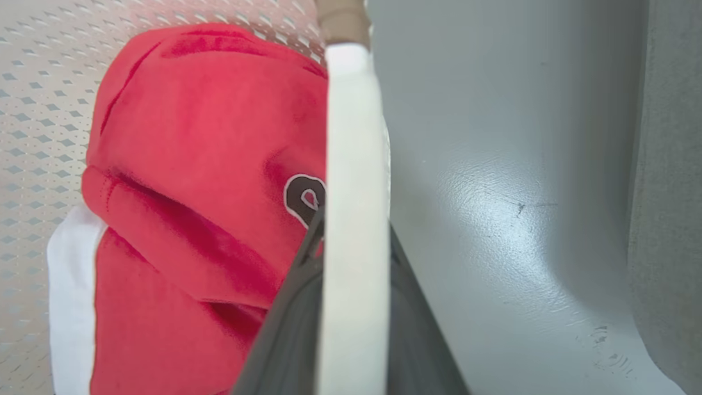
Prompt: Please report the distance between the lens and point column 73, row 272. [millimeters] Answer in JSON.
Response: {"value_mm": 167}

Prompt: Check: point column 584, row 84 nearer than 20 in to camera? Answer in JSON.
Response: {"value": true}

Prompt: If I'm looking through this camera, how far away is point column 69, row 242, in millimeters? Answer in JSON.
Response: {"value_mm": 167}

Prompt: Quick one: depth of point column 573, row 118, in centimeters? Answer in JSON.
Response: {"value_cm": 26.4}

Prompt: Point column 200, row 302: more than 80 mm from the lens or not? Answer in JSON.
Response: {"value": true}

